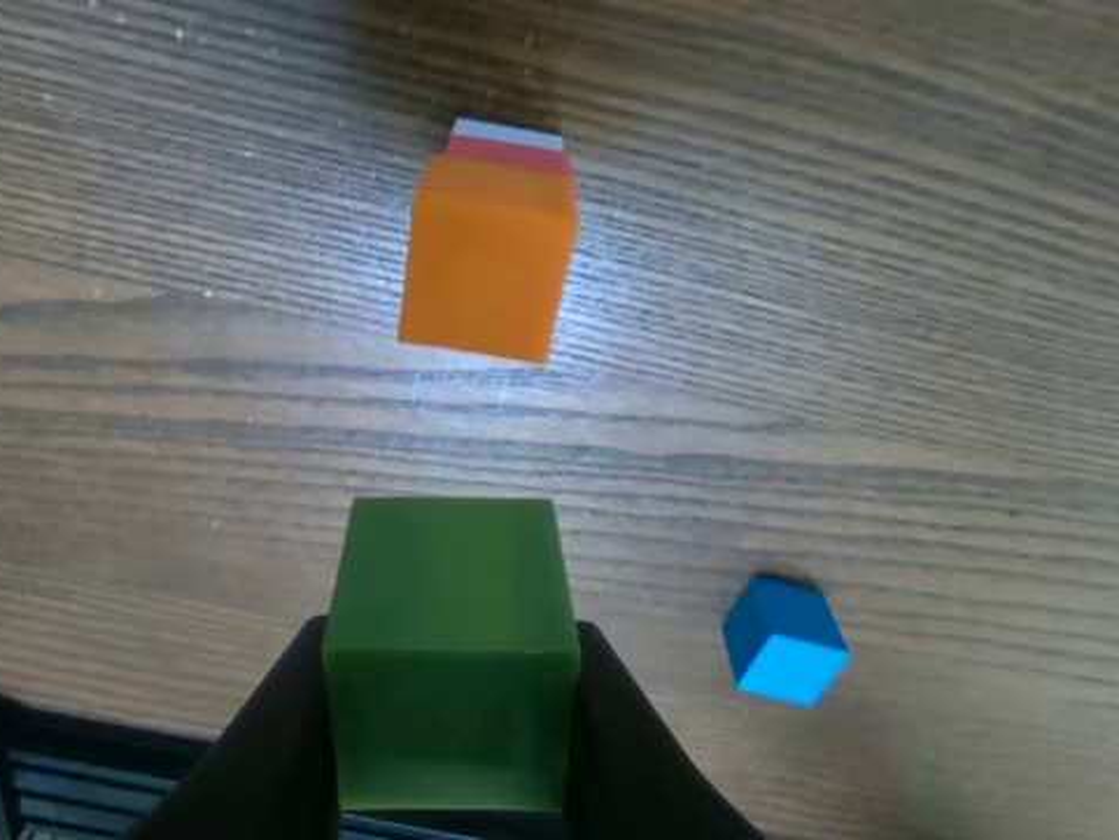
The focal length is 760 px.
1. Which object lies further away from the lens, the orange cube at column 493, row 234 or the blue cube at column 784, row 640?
The blue cube.
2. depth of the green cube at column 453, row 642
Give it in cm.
About 7.6cm.
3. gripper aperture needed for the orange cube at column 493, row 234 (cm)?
About 2.5cm.
